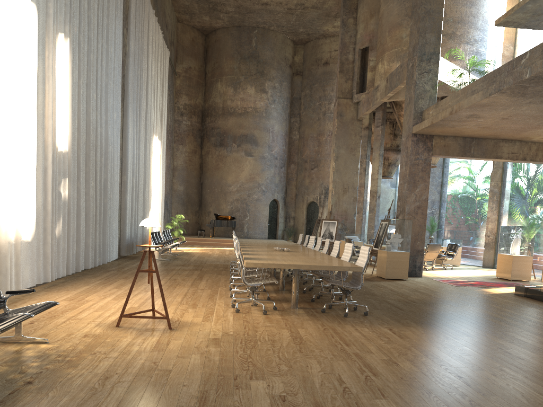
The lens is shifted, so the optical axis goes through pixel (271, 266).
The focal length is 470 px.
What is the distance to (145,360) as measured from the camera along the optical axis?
424cm

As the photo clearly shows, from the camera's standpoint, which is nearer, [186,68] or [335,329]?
[335,329]

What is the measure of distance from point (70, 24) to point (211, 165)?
17.4 metres

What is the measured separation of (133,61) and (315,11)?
12347mm

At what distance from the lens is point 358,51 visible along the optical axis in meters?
18.7

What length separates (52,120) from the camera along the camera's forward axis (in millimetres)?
7836

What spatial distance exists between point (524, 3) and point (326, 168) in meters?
16.3

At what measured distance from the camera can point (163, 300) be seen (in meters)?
5.48

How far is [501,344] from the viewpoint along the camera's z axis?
18.1 feet

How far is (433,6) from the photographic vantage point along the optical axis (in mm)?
12157

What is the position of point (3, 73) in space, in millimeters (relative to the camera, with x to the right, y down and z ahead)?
(-3587, -2590, 6248)

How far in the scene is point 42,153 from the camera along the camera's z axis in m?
7.58

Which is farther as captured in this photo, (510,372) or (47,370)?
(510,372)

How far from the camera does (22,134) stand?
265 inches

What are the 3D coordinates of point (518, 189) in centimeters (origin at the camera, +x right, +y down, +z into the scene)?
(1786, -558, 3372)

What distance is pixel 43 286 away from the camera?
317 inches

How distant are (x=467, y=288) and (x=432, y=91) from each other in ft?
17.5

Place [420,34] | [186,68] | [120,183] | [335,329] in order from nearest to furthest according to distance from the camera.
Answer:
1. [335,329]
2. [420,34]
3. [120,183]
4. [186,68]

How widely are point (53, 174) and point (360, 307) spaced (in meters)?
5.70

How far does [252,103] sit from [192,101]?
3404 millimetres

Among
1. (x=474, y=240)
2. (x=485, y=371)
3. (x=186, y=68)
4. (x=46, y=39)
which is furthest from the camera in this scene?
(x=474, y=240)

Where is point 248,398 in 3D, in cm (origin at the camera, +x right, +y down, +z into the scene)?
(-17, 98, 345)

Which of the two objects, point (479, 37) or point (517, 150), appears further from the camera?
point (479, 37)
